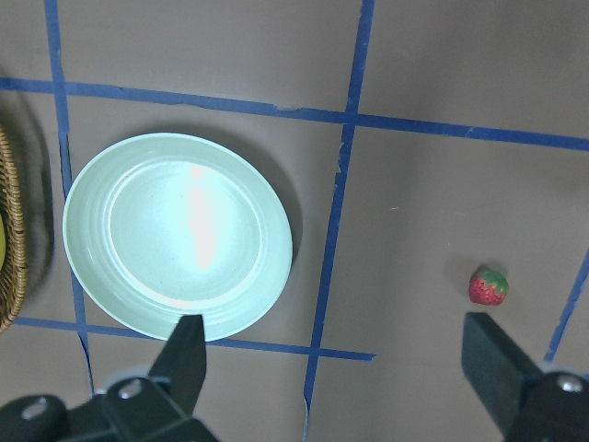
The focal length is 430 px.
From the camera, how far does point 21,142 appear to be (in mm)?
364

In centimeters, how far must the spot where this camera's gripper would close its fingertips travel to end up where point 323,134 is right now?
22.6

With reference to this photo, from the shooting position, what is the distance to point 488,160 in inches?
14.27

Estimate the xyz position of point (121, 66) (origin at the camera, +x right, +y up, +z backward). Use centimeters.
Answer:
(-14.3, 12.1, -34.0)

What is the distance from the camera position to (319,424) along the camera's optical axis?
0.48 meters

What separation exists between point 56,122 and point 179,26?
133 mm

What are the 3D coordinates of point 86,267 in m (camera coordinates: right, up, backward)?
(-0.192, -0.043, -0.384)

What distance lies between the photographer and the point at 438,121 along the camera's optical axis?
0.35m

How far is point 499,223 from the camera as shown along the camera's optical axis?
383 mm

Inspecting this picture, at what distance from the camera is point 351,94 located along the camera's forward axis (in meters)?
0.34

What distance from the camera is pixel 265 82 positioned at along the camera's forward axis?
34.2 centimetres

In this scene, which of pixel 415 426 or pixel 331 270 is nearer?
pixel 331 270

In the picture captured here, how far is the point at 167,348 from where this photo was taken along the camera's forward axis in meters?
0.12

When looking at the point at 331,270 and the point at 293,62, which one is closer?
the point at 293,62

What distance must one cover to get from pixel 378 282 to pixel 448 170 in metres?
0.12

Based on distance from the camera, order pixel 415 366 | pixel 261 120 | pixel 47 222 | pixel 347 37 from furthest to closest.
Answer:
pixel 415 366, pixel 47 222, pixel 261 120, pixel 347 37

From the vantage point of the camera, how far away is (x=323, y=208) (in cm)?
38.1

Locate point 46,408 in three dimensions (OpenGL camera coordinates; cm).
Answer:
(-5.5, -4.1, -9.2)

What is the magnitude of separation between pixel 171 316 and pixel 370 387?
21.9cm

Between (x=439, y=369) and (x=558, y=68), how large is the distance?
30.1cm

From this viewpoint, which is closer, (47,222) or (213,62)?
(213,62)

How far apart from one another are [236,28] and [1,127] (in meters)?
0.20

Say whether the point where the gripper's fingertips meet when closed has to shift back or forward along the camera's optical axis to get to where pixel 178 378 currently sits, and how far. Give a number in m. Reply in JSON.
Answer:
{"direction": "back", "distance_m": 0.046}

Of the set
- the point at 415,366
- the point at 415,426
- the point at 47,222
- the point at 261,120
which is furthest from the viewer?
the point at 415,426

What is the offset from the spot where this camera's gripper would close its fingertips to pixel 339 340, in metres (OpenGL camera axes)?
(0.026, -0.083, -0.274)

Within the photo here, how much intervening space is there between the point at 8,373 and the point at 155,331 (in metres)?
0.20

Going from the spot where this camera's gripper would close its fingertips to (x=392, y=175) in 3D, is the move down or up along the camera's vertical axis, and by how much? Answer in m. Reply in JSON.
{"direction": "up", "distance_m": 0.077}
